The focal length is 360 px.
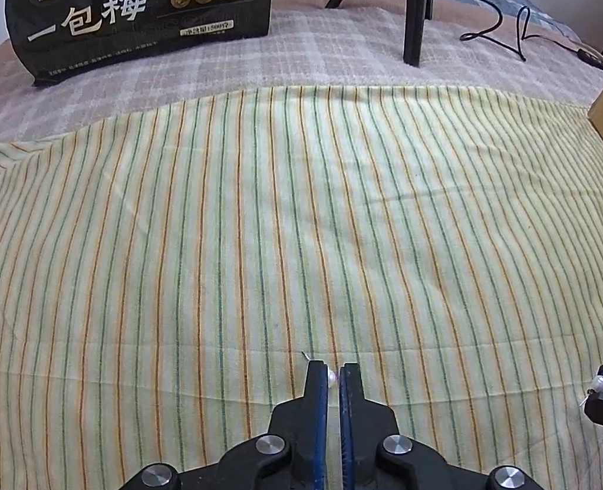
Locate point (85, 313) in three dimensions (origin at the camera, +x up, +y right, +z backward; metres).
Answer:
(-0.028, -0.099, -0.142)

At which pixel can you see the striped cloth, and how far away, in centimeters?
[211, 239], 16.6 centimeters

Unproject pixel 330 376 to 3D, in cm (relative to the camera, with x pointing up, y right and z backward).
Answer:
(-5.1, 1.1, -13.4)

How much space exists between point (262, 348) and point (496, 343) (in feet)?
0.34

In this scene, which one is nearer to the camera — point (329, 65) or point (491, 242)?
point (491, 242)

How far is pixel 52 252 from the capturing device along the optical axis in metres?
0.16

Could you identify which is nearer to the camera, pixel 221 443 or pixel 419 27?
pixel 221 443

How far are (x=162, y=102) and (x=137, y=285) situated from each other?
0.460ft

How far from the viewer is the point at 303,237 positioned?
6.71 inches

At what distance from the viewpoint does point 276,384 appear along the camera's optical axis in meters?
0.13

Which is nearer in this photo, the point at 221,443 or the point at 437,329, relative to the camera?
the point at 221,443

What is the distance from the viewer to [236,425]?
0.12 meters

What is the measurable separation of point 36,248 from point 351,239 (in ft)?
0.55

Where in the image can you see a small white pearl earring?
(330, 378)

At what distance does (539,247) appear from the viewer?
175 millimetres

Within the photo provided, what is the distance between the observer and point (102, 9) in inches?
8.68

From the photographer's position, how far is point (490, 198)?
0.19m

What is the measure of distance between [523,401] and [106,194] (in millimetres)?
233

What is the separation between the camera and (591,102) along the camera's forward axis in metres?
0.30
